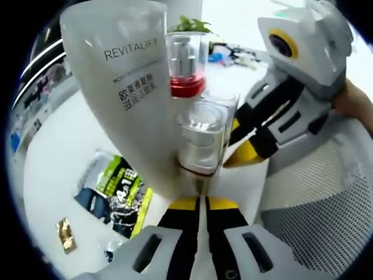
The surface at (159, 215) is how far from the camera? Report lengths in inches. 5.2 inches
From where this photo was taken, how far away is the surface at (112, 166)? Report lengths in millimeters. 170 millimeters
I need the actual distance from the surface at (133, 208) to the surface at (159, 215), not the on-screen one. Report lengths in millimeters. 38 millimeters
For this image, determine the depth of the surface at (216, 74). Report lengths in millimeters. 492 millimeters
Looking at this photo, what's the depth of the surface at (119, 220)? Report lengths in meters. 0.115 meters
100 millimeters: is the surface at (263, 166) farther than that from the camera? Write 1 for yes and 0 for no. 1
